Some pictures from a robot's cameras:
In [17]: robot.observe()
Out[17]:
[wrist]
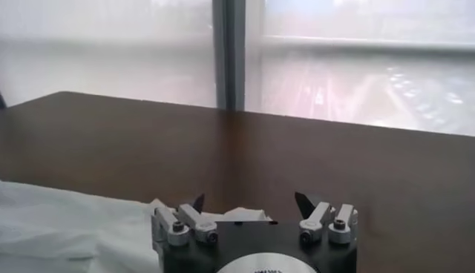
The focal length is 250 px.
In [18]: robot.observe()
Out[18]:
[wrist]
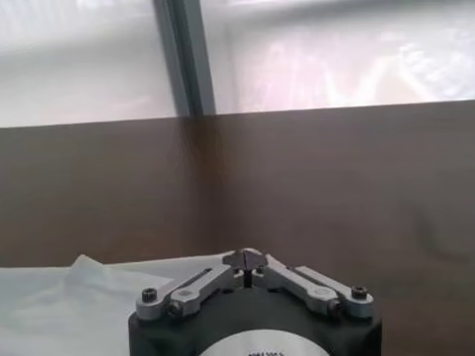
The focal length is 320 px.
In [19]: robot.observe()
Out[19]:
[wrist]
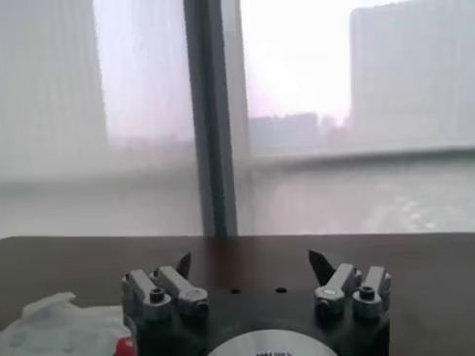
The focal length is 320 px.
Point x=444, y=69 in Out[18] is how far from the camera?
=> 0.649m.
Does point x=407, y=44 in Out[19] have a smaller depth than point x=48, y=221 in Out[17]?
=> Nope.
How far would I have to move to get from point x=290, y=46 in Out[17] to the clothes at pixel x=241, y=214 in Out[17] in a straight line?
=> 0.586m.
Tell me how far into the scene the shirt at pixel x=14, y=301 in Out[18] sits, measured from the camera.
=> 0.255m.
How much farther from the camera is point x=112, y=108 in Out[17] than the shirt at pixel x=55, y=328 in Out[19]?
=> 0.405m.
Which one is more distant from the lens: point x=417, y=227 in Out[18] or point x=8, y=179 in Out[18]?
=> Point x=8, y=179 in Out[18].
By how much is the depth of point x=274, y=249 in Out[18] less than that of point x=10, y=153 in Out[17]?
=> 0.216m.
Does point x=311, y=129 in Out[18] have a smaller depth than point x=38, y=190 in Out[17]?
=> Nope.
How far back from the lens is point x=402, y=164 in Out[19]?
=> 0.806m.
